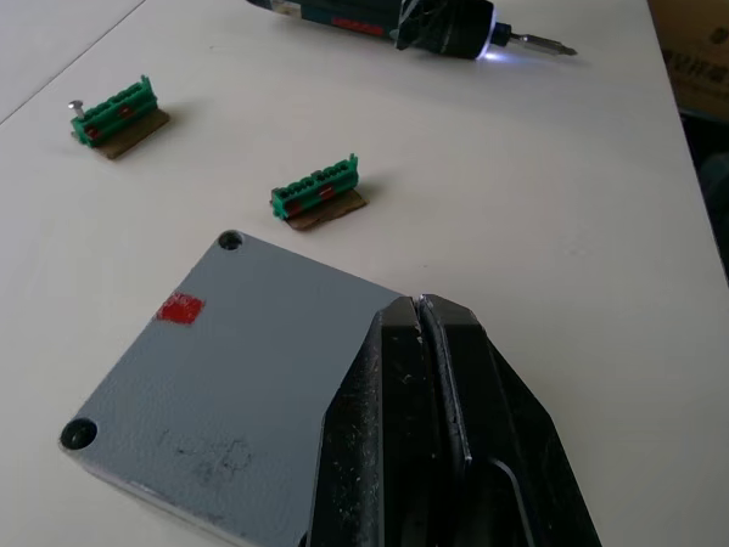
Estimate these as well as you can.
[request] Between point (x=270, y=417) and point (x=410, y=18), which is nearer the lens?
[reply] point (x=270, y=417)
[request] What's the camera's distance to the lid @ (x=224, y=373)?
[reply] 4.8 in
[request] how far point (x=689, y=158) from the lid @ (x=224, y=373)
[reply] 12.4 in
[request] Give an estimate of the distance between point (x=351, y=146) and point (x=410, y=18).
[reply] 3.9 in
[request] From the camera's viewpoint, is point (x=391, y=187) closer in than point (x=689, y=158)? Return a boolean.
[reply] true
